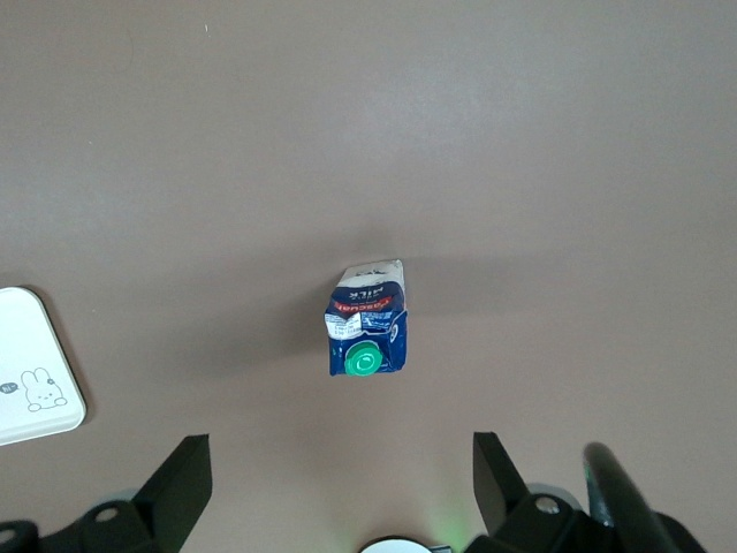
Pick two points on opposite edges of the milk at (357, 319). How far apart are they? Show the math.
True span ≈ 8.0 cm
Edge pixels: (325, 322), (407, 315)
Span in pixels = √((407 - 325)² + (322 - 315)²) = 82 px
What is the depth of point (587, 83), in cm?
52.4
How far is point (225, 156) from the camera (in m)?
0.553
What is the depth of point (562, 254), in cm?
57.7
